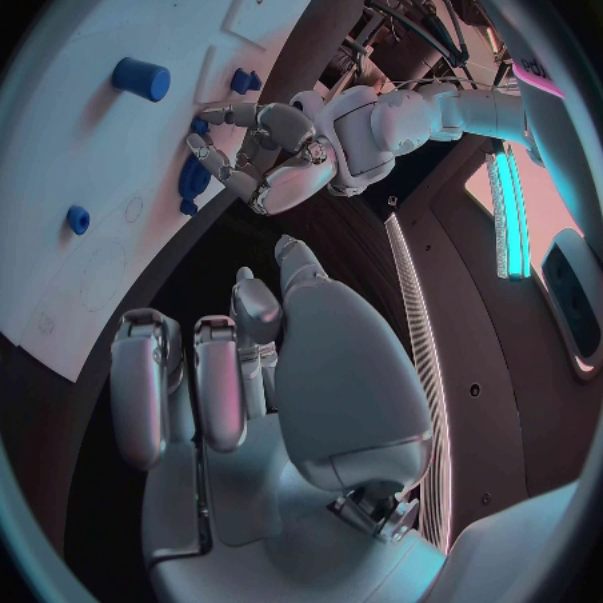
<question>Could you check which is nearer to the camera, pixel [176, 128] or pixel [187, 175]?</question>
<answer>pixel [176, 128]</answer>
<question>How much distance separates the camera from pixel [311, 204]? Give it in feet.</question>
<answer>4.3</answer>
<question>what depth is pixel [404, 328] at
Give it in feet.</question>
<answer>6.2</answer>
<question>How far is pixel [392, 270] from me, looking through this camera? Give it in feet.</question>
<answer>7.7</answer>
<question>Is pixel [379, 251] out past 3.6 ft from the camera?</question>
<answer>yes</answer>
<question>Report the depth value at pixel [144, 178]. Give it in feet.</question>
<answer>0.4</answer>
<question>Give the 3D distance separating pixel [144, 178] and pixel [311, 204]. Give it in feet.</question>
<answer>4.3</answer>
